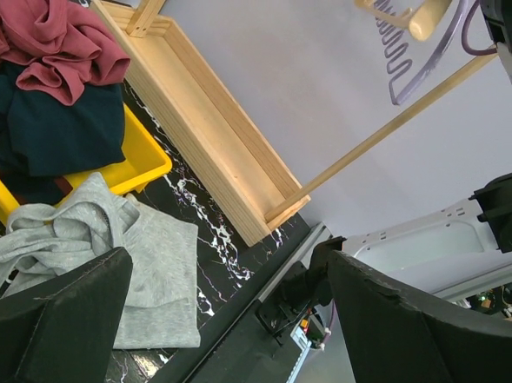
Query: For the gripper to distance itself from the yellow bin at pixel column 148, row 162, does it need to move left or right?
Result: Right
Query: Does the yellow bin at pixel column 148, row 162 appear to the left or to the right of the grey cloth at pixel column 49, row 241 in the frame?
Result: Right
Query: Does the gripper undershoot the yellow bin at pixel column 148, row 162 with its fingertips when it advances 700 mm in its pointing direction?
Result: No
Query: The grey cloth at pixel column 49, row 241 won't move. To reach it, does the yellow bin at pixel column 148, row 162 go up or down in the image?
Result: Down
